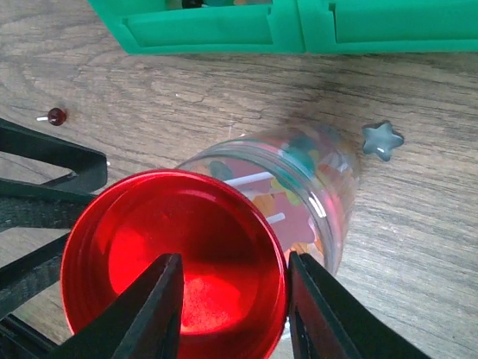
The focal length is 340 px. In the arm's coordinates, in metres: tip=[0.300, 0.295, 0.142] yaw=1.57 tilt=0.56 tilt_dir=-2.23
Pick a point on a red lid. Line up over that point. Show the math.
Red lid: pixel (157, 212)
Going straight down, the gripper lands at: (236, 272)
Gap right in the picture ≈ -0.024 m
Gap up in the picture ≈ 0.016 m
Picture right, in the arm's axes = (cos(yaw), sin(yaw)) = (cos(1.57), sin(1.57)) = (0.001, 1.000)
Picture up, in the arm's axes = (-sin(yaw), cos(yaw)) = (-1.000, 0.001)
Move = gap right × picture right + gap up × picture up = -0.024 × (0.001, 1.000) + 0.016 × (-1.000, 0.001) = (-0.016, -0.024) m
Goal = tip + move = (0.300, 0.295) + (-0.016, -0.024) = (0.284, 0.271) m
Length of the move = √((-0.016)² + (-0.024)²) = 0.029 m
Lined up before moving (within 0.02 m)? 0.029 ≥ 0.02, so no
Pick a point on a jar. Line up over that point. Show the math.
Jar: pixel (295, 171)
Going straight down, the gripper lands at: (236, 272)
Gap right in the picture ≈ 0.008 m
Gap up in the picture ≈ 0.026 m
Picture right, in the arm's axes = (cos(yaw), sin(yaw)) = (cos(1.57), sin(1.57)) = (0.001, 1.000)
Picture up, in the arm's axes = (-sin(yaw), cos(yaw)) = (-1.000, 0.001)
Move = gap right × picture right + gap up × picture up = 0.008 × (0.001, 1.000) + 0.026 × (-1.000, 0.001) = (-0.026, 0.008) m
Goal = tip + move = (0.300, 0.295) + (-0.026, 0.008) = (0.274, 0.303) m
Length of the move = √((-0.026)² + 0.008²) = 0.027 m
Lined up before moving (within 0.02 m)? 0.027 ≥ 0.02, so no
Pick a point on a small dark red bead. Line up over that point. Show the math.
Small dark red bead: pixel (57, 115)
Going straight down, the gripper lands at: (236, 272)
Gap right in the picture ≈ -0.230 m
Gap up in the picture ≈ 0.045 m
Picture right, in the arm's axes = (cos(yaw), sin(yaw)) = (cos(1.57), sin(1.57)) = (0.001, 1.000)
Picture up, in the arm's axes = (-sin(yaw), cos(yaw)) = (-1.000, 0.001)
Move = gap right × picture right + gap up × picture up = -0.230 × (0.001, 1.000) + 0.045 × (-1.000, 0.001) = (-0.045, -0.230) m
Goal = tip + move = (0.300, 0.295) + (-0.045, -0.230) = (0.255, 0.065) m
Length of the move = √((-0.045)² + (-0.230)²) = 0.234 m
Lined up before moving (within 0.02 m)? 0.234 ≥ 0.02, so no
